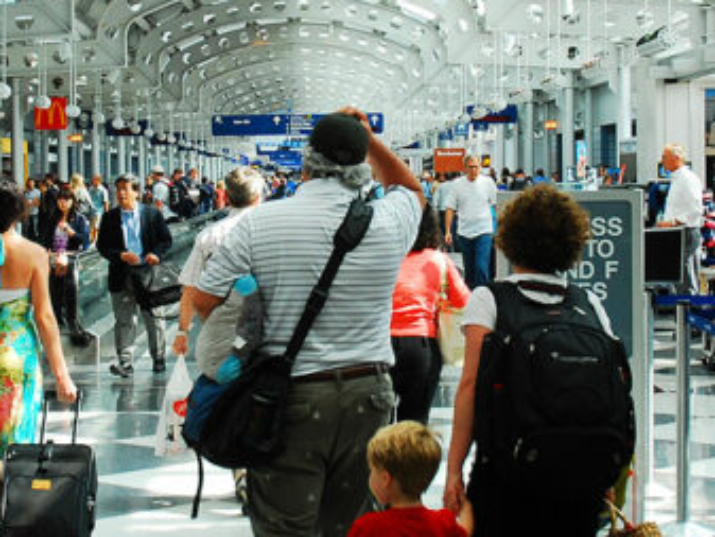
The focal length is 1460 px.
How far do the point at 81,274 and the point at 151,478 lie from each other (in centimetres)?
616

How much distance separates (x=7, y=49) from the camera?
1097 inches

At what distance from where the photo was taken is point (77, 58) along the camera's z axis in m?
27.9

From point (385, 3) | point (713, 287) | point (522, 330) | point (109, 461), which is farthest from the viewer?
point (385, 3)

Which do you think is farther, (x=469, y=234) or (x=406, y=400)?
(x=469, y=234)

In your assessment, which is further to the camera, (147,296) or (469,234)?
(469,234)

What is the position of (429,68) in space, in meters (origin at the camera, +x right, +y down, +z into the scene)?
(1.98, -5.55, 40.78)

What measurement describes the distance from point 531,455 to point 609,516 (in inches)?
15.4

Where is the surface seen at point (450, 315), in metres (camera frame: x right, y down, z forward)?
(0.40, 0.20, 6.38)

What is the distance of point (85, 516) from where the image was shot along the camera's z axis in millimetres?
5181

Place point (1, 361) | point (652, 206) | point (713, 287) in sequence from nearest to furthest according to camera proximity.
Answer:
point (1, 361), point (713, 287), point (652, 206)

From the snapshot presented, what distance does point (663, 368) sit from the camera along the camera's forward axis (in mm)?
11999

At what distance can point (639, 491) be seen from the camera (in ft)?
18.4

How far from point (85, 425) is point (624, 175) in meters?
16.2

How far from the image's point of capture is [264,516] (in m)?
3.63

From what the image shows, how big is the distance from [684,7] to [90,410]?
18591mm

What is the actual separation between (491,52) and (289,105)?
50.2 metres

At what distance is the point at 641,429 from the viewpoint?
6455 mm

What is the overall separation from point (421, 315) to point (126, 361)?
5.85 m

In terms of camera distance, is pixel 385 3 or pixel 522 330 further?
pixel 385 3

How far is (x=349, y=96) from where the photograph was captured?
71.2 m

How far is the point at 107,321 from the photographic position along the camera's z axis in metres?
13.9

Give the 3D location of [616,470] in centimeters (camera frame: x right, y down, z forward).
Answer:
(57, 45, 334)
